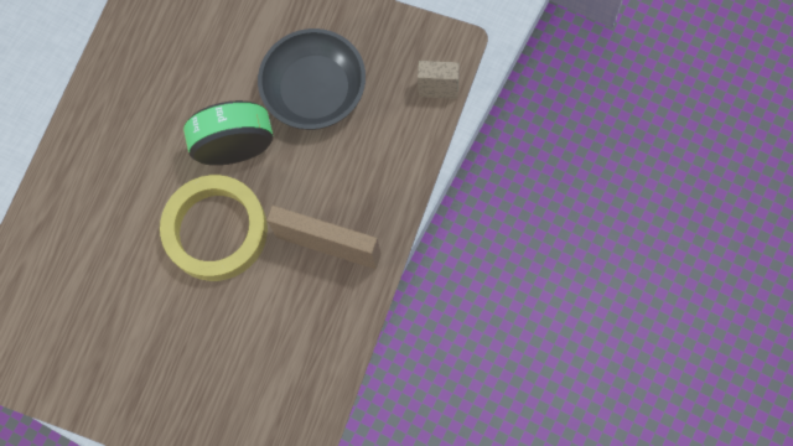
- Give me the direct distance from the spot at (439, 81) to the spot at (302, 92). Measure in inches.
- Approximately 5.8 in.
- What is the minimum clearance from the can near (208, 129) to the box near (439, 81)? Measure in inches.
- Approximately 6.1 in.
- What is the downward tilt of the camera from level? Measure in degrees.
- Approximately 74°.
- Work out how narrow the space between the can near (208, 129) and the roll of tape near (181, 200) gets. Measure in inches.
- Approximately 0.5 in.
